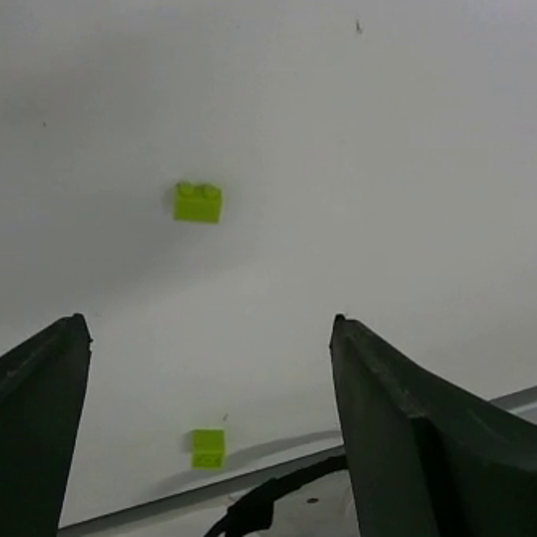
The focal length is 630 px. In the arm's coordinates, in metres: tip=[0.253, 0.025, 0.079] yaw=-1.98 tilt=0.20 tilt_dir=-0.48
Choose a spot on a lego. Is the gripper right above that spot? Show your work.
Lego: pixel (200, 201)
Where the gripper would land: (210, 163)
Gap right in the image ≈ -0.004 m
Gap up in the image ≈ -0.011 m
Image right, in the arm's axes = (cos(yaw), sin(yaw)) = (cos(-1.98), sin(-1.98)) = (-0.398, -0.917)
Image up, in the arm's axes = (-sin(yaw), cos(yaw)) = (0.917, -0.398)
Move = gap right × image right + gap up × image up = -0.004 × (-0.398, -0.917) + (-0.011) × (0.917, -0.398) = (-0.008, 0.008) m
Goal = tip + move = (0.253, 0.025) + (-0.008, 0.008) = (0.245, 0.033) m
Length of the move = √((-0.008)² + 0.008²) = 0.011 m
Lined up (within 0.02 m)? 0.011 < 0.02, so yes
